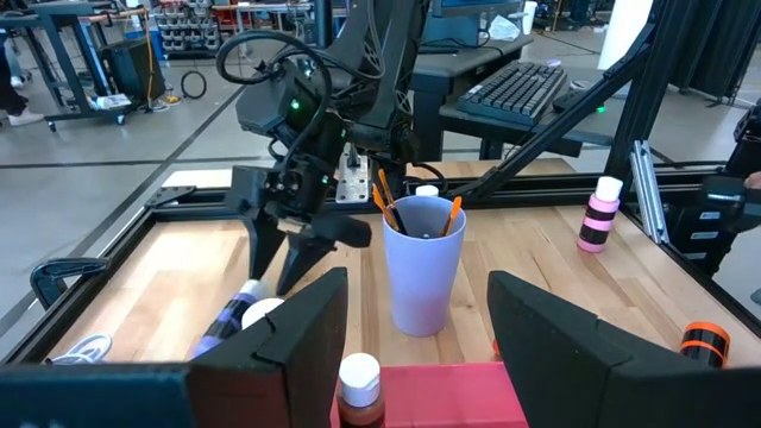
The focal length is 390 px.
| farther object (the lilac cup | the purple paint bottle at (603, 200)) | The purple paint bottle |
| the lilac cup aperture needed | 6.4 centimetres |
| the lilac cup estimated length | 14.3 centimetres |
